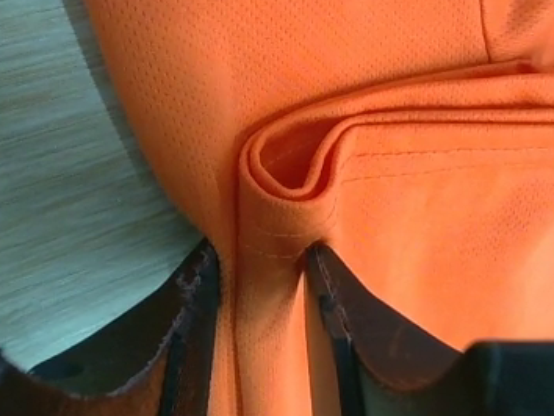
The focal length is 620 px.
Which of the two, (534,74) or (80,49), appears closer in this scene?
(80,49)

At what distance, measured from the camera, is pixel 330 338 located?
8.8 cm

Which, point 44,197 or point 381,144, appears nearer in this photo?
point 44,197

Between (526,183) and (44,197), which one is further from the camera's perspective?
(526,183)

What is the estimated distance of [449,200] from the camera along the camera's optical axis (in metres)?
0.181

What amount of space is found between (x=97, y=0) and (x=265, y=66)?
3.9cm

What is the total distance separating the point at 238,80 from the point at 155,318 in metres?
0.058

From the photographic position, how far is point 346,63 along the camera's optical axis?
0.479ft

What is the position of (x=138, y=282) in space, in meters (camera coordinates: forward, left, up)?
(0.147, 0.033, -0.017)

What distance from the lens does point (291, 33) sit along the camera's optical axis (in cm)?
13.4

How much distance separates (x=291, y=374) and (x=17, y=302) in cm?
7.1

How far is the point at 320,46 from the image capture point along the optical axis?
0.140 m

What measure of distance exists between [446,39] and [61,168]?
0.101 m

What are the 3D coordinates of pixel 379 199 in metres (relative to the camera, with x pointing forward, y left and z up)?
(0.166, -0.028, 0.002)

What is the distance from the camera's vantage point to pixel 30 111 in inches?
4.54

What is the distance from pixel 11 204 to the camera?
12.2 centimetres

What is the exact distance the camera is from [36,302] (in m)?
0.135

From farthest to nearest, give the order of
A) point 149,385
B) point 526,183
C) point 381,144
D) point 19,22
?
point 526,183, point 381,144, point 19,22, point 149,385

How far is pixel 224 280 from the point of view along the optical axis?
148 mm

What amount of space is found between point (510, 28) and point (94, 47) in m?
0.114

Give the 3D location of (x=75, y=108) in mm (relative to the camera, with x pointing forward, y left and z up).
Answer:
(120, 40, 20)

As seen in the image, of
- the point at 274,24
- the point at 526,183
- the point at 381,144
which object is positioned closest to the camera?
the point at 274,24

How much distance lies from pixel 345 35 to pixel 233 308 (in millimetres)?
71
